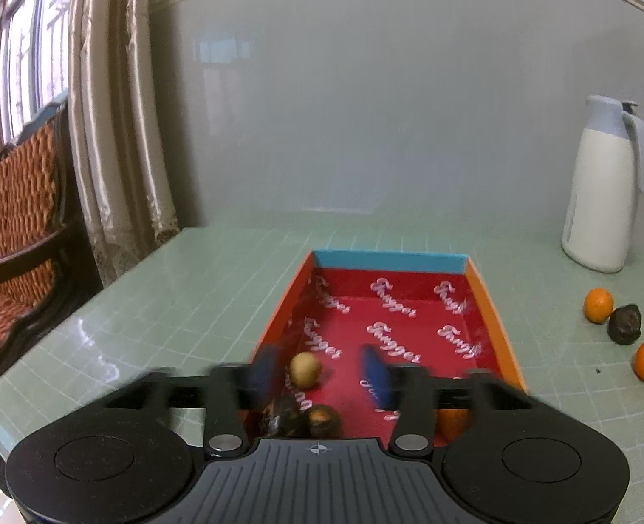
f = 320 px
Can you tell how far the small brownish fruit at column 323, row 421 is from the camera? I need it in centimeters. From the viewpoint of this photo, the small brownish fruit at column 323, row 421 is 17.7 cm away.
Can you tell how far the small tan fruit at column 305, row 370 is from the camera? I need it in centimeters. From the viewpoint of this photo, the small tan fruit at column 305, row 370 is 22.9 cm away.
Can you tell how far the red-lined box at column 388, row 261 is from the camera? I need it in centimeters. From the viewpoint of this photo, the red-lined box at column 388, row 261 is 32.4 cm away.
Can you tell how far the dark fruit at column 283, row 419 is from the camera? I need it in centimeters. From the viewpoint of this photo, the dark fruit at column 283, row 419 is 16.4 cm away.
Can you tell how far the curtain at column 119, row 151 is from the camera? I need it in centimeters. From the viewpoint of this photo, the curtain at column 119, row 151 is 52.6 cm away.
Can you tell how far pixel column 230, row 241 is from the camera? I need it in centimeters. From the viewpoint of this photo, pixel column 230, row 241 is 52.9 cm away.
